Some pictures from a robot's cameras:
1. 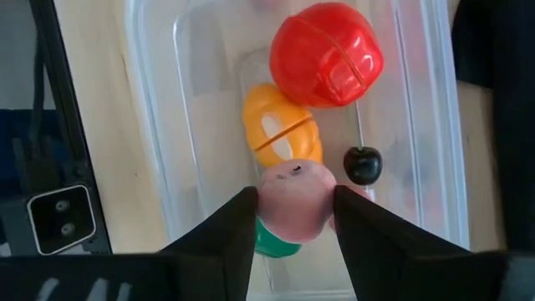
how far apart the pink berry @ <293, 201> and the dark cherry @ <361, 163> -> About 9.1 cm.
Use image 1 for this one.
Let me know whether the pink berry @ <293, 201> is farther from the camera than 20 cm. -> No.
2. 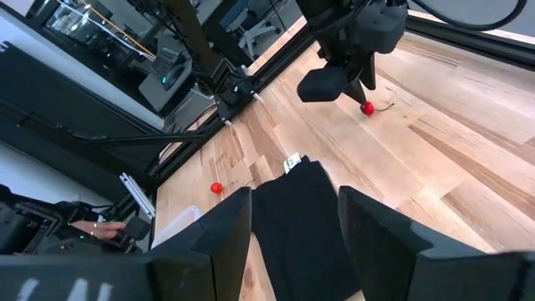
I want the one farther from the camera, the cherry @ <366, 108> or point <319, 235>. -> The cherry @ <366, 108>.
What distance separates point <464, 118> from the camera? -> About 35.3 cm.
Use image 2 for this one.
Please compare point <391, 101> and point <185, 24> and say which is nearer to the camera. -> Point <391, 101>.
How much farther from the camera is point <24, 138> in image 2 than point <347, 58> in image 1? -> 242.9 cm.
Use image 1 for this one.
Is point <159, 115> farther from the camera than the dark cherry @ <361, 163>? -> Yes.
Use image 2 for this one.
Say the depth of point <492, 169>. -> About 30.1 cm.
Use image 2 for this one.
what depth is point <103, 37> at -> About 339.1 cm.
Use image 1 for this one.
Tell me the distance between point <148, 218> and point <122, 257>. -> About 21.3 cm.
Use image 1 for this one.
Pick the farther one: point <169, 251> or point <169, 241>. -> Point <169, 241>.
